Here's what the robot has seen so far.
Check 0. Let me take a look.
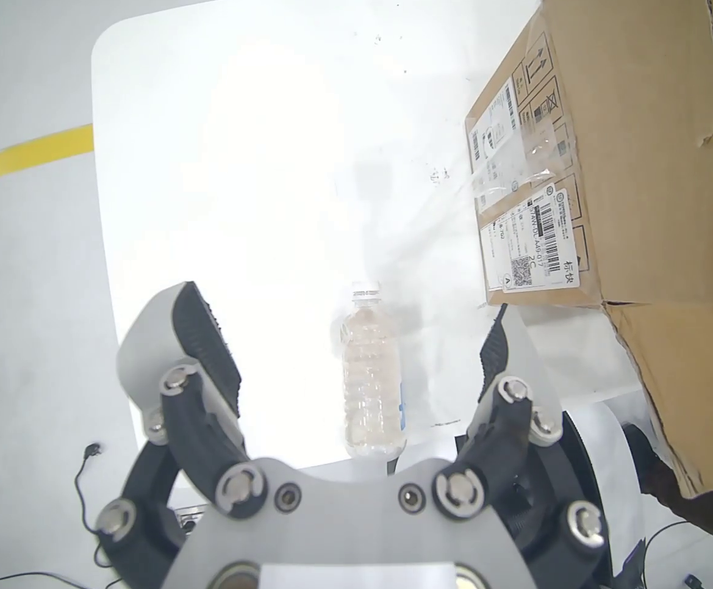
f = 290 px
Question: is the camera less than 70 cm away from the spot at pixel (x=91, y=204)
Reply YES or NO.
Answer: YES

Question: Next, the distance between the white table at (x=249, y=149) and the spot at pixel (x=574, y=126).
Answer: About 32.2 cm

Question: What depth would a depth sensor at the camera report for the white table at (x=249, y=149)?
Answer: About 34.2 cm

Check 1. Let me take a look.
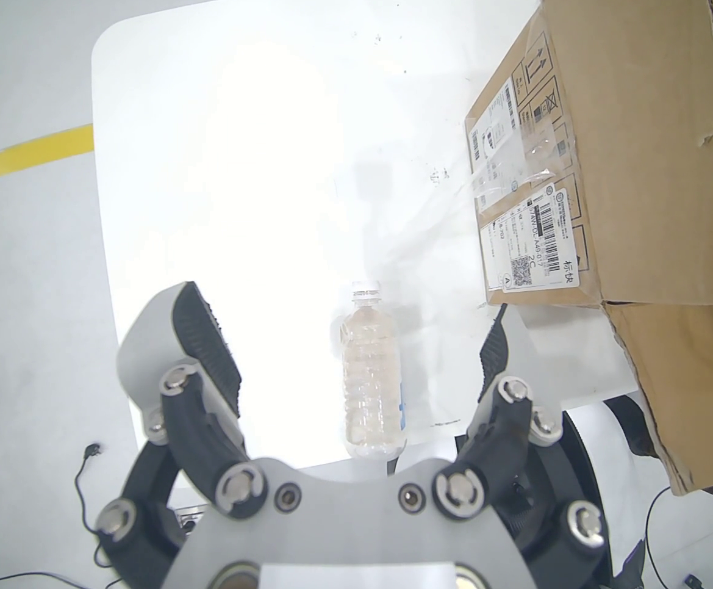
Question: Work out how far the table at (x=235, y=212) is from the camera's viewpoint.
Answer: About 33.9 cm

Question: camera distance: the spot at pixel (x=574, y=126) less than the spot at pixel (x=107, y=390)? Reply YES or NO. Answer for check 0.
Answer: YES

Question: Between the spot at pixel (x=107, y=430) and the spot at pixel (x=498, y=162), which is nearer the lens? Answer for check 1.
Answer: The spot at pixel (x=498, y=162)

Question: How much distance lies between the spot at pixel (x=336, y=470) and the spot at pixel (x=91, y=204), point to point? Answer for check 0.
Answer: About 43.9 cm

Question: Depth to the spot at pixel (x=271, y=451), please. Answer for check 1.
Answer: About 33.5 cm

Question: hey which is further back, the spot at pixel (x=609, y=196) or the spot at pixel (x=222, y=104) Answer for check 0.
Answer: The spot at pixel (x=222, y=104)

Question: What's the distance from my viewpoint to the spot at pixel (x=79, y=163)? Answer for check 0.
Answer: About 33.1 cm

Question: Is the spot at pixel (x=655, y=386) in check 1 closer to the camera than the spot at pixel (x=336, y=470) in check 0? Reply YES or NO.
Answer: YES

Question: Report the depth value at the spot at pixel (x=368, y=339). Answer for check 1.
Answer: About 28.6 cm

